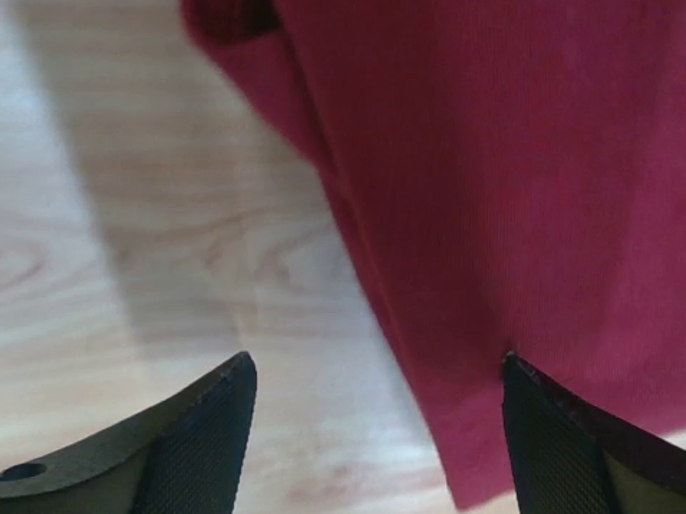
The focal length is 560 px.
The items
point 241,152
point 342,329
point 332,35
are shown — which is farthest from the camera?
point 342,329

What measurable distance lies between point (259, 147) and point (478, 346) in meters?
0.079

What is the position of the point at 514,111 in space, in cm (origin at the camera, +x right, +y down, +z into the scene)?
(3.7, -3.1, 11.9)

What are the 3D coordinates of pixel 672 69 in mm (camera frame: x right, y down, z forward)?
(72, -41, 119)

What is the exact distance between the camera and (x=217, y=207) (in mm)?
133

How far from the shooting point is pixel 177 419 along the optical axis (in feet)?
0.323

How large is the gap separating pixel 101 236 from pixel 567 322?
4.80 inches

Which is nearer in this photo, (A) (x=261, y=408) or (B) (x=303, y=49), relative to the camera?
(B) (x=303, y=49)

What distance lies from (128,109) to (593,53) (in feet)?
0.314

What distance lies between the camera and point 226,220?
13.5cm

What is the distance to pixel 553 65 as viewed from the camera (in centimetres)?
11.5

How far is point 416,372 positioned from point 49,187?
9.9cm

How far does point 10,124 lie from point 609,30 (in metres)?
0.121

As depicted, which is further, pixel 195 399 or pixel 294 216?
pixel 294 216

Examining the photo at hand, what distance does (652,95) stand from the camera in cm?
12.1

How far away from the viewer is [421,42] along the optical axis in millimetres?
109

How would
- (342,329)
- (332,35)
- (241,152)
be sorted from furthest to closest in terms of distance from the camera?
(342,329) → (241,152) → (332,35)

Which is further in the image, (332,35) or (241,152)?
(241,152)

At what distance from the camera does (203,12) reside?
0.337 feet

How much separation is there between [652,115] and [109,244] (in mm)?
128

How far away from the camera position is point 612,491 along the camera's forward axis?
7.3 cm

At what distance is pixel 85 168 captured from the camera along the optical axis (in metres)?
0.123

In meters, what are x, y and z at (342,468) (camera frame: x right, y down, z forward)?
(0.000, 0.077, 0.198)
